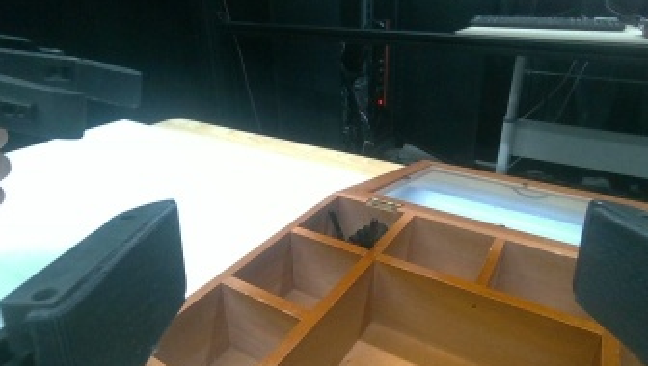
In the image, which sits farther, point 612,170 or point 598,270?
point 612,170

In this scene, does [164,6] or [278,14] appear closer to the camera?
[164,6]

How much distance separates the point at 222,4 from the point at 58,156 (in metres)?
1.181

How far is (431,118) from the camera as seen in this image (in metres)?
2.005

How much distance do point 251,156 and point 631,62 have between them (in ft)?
2.947

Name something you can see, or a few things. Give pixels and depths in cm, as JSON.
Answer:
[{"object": "wooden box", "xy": [425, 305], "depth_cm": 23.9}]

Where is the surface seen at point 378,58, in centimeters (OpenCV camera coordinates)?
(27.8, -62.8, 211.9)

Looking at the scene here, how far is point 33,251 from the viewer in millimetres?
352

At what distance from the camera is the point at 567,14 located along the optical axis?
1.464 meters

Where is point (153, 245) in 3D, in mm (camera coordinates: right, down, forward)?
(-31, 11, 76)

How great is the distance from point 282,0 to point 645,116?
5.137 feet

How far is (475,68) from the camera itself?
5.840 ft

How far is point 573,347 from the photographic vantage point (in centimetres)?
20.1

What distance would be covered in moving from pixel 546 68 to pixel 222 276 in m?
1.983

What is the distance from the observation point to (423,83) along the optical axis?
6.486ft

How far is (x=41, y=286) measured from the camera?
2.27 inches

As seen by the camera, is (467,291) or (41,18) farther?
(41,18)

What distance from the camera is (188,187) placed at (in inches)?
18.40
